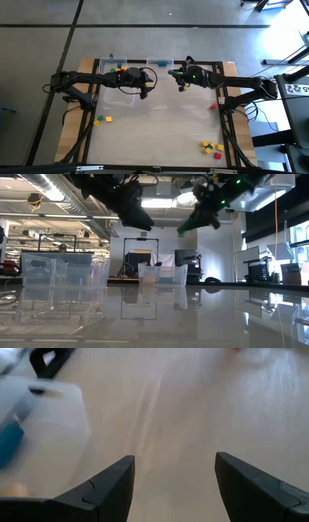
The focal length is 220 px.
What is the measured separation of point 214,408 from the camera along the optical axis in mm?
362

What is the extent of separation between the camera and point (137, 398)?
1.249 feet

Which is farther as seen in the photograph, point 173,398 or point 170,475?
point 173,398

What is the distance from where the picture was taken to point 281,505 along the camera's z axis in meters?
0.060

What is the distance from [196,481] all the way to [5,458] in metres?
0.266

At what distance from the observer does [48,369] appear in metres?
0.417

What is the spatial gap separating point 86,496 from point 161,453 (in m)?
0.258

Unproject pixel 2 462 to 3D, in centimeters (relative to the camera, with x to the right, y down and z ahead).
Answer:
(-21.0, 3.9, 29.5)

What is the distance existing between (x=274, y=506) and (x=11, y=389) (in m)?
0.353

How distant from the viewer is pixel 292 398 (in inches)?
14.61

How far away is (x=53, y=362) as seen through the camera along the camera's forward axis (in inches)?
16.84

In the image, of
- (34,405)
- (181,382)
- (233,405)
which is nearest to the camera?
(34,405)

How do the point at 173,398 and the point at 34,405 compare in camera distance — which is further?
the point at 173,398

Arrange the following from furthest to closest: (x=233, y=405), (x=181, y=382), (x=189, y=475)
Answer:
(x=181, y=382) → (x=233, y=405) → (x=189, y=475)

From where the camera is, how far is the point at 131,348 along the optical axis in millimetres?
466

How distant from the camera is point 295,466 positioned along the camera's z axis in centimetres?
30.0

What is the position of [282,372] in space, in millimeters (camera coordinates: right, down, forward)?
(240, -117, 408)

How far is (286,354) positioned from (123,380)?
13.02 inches

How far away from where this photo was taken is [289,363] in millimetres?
422

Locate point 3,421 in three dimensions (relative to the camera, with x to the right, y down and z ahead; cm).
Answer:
(-22.0, -2.0, 30.8)

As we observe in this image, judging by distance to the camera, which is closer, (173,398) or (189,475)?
(189,475)

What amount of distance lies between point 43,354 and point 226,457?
1.489ft

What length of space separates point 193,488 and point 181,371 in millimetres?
231
